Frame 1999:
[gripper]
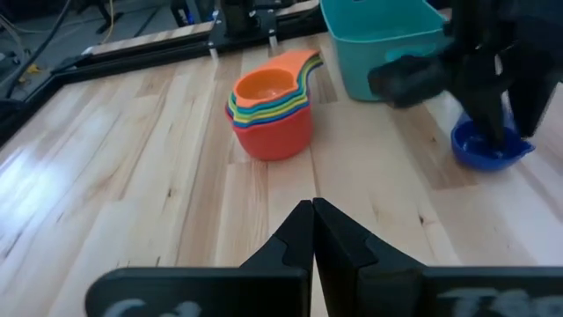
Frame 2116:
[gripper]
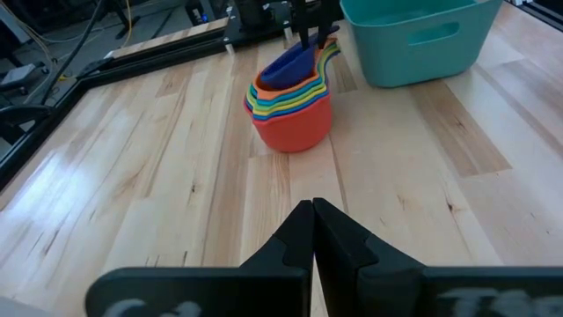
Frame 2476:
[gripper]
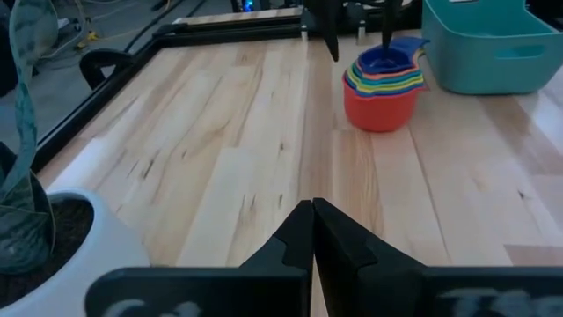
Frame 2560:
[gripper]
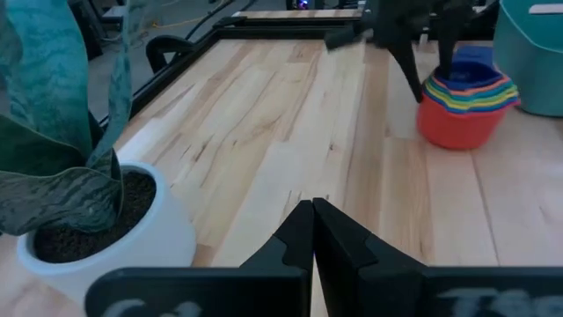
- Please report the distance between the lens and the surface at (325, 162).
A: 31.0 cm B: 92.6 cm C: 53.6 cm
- A
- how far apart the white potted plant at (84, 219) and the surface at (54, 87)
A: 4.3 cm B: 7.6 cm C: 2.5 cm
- B
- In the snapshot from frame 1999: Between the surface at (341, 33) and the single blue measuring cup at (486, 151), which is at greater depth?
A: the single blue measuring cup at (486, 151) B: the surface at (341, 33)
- B
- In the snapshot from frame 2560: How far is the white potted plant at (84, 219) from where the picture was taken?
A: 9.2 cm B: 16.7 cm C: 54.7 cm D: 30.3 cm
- B
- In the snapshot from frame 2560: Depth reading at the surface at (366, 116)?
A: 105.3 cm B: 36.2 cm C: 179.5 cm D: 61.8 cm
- B
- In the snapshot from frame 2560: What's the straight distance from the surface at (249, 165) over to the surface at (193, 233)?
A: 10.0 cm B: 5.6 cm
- A
